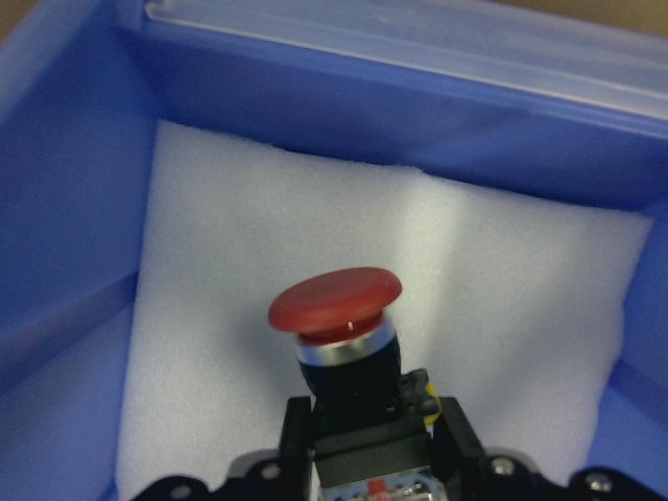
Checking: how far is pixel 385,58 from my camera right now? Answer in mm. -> 126 mm
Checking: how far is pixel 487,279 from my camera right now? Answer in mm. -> 177 mm
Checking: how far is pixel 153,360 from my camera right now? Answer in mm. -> 182 mm
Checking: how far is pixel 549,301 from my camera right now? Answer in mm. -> 178 mm
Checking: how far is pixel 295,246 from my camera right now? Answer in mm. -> 175 mm
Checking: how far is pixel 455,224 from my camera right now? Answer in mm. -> 173 mm
